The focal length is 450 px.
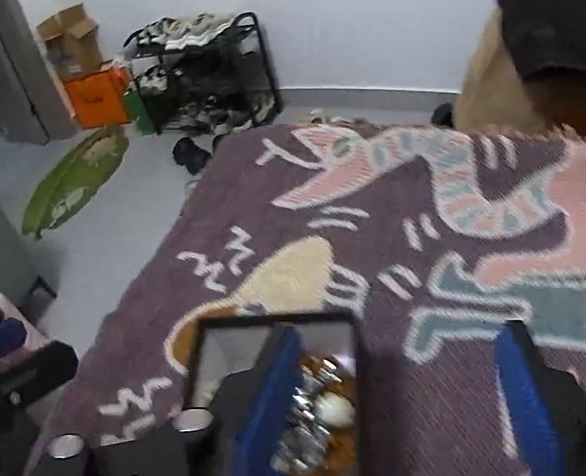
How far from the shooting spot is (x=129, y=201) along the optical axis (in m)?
1.835

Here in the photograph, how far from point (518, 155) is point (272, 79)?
1.692m

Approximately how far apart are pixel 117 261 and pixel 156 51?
85.4cm

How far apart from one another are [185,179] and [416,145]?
1.540 metres

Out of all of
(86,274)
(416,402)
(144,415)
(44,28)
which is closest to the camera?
(416,402)

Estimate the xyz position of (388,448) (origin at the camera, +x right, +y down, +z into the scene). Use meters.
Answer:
(0.053, 0.130, 0.253)

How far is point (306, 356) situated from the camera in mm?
295

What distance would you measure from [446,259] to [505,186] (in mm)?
95

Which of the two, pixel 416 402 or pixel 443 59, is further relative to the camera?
pixel 443 59

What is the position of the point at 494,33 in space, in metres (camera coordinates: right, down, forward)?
(0.249, -0.265, 0.497)

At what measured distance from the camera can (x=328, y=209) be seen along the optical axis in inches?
16.15

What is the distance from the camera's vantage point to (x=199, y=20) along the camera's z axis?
1647 millimetres

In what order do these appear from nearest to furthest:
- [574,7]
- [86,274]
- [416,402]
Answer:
[416,402], [574,7], [86,274]

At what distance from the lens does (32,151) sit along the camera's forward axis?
254.4cm

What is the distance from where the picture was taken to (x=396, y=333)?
307 mm

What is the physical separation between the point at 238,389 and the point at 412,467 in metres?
0.196

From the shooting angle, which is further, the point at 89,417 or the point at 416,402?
the point at 89,417

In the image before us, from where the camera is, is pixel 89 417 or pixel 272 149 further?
pixel 272 149

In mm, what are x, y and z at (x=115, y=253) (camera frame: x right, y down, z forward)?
(-682, 61, 1635)

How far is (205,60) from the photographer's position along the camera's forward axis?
176.0cm

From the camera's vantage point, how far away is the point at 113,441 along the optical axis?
30.2 cm

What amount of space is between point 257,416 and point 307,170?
37.2 cm

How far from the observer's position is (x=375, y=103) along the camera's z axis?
1812 mm
